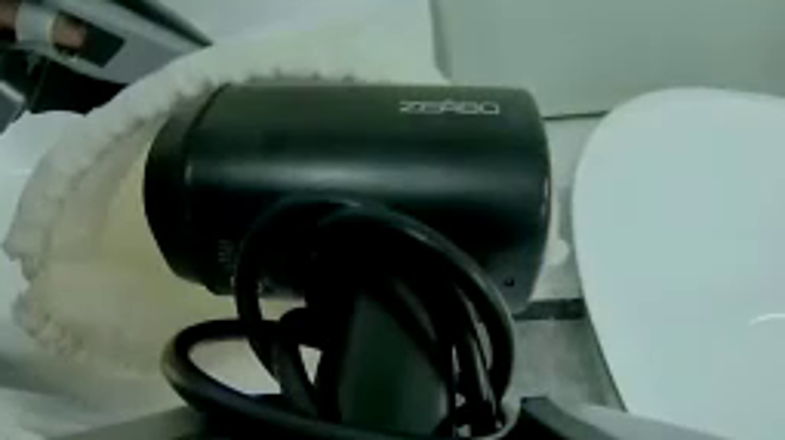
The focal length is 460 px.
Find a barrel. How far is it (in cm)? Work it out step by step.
Position in the image: (352, 173)
Endpoints: (145, 183), (548, 200)
Span in pixels = sqrt((548 - 145)**2 + (200 - 183)**2) = 403 px
Actual span ~ 11.3 cm
Distance from the camera = focal length * actual span / span in pixels = 460 * 11.3 / 403 = 12.9 cm
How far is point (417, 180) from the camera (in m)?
0.122
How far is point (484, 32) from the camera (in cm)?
74.7
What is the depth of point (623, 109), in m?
0.516
